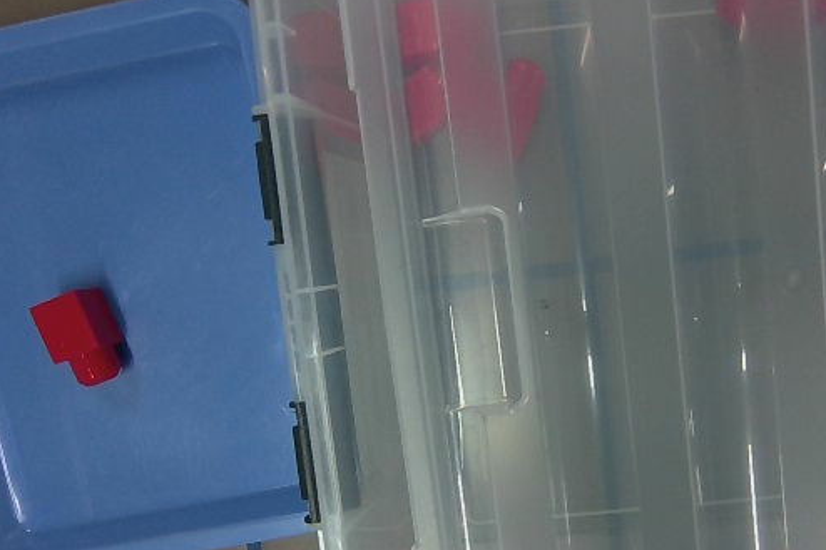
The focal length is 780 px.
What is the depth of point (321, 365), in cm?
31.9
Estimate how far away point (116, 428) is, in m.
0.499
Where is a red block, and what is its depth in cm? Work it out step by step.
Position in the image: (79, 338)
Edge pixels: (65, 293), (104, 382)
Span in the image = sqrt((104 - 65)^2 + (382 - 293)^2) = 97 px
Physical span ≈ 5.8 cm
Distance from the camera = focal length * physical span / span in the image = 780 * 5.8 / 97 = 46.6 cm
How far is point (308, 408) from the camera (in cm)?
31.9
